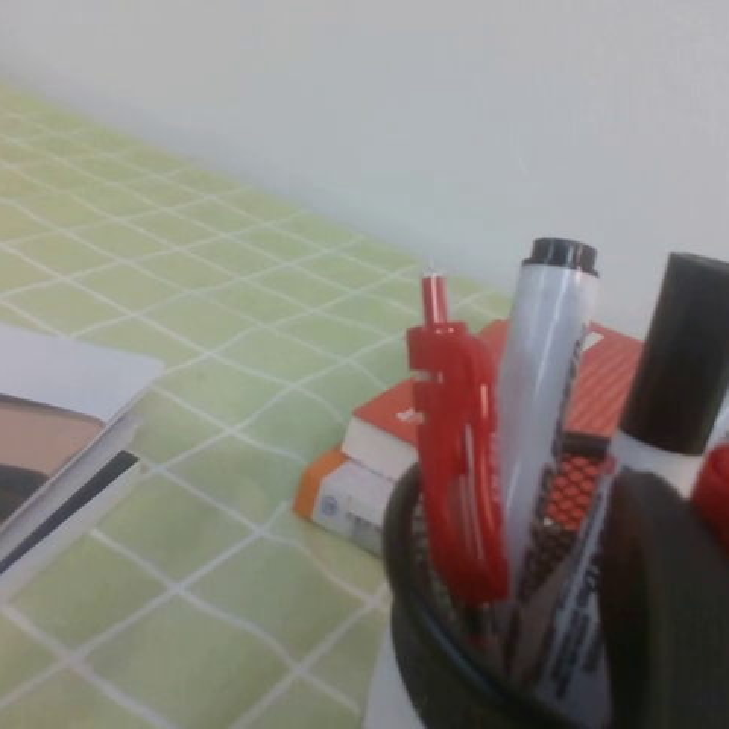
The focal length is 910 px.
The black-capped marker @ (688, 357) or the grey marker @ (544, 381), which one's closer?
black-capped marker
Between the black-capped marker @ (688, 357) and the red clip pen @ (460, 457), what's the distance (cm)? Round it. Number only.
4
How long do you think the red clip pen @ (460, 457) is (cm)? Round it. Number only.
5
